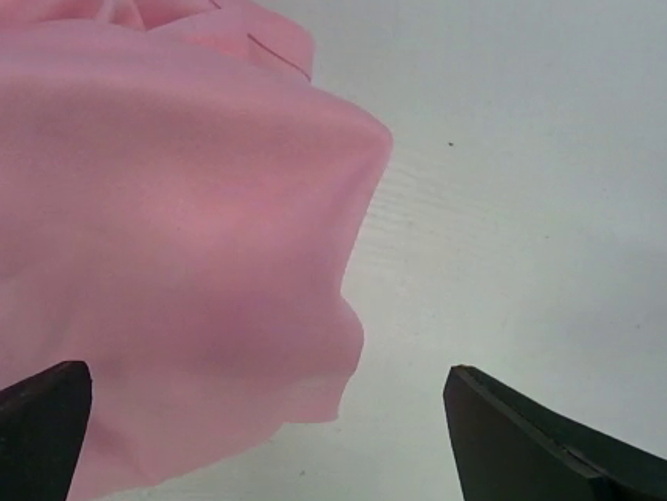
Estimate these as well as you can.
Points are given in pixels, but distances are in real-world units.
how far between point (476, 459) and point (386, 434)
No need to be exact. Around 17 cm.
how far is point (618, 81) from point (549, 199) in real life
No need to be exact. Around 6 cm.
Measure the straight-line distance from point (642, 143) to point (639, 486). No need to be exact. Around 29 cm.
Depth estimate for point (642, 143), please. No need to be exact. Around 32 cm.
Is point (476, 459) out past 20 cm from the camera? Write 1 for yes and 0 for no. 0
